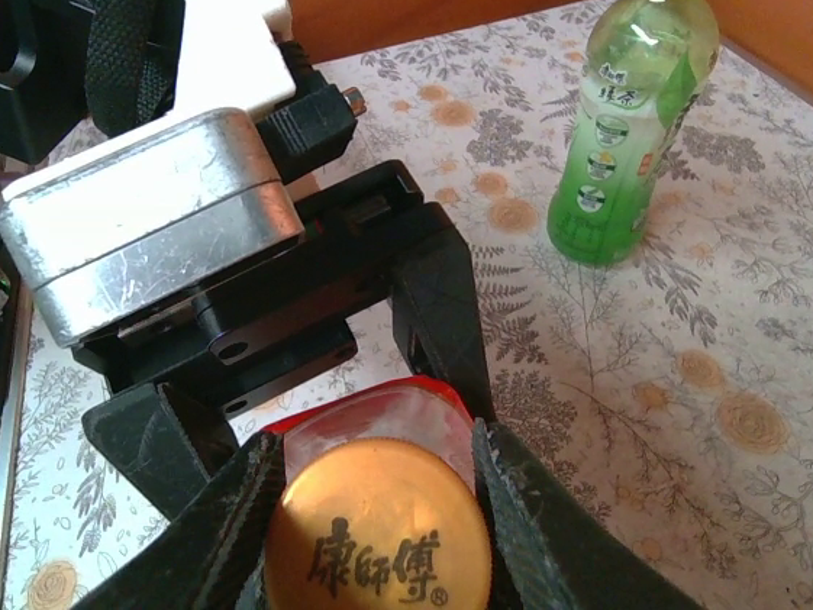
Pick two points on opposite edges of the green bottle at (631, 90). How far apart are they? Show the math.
Actual size ~ 6.4 cm
Endpoints: (583, 69), (686, 114)
Size in pixels = sqrt((686 - 583)**2 + (114 - 69)**2) = 112 px
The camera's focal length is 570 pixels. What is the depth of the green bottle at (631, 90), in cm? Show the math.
Depth = focal length * actual size / size in pixels = 570 * 6.4 / 112 = 32.6 cm
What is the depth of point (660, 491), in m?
0.313
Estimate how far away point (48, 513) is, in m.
0.334
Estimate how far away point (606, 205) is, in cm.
37.3
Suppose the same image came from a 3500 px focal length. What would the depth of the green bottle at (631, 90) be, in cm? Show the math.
Depth = focal length * actual size / size in pixels = 3500 * 6.4 / 112 = 200.0 cm
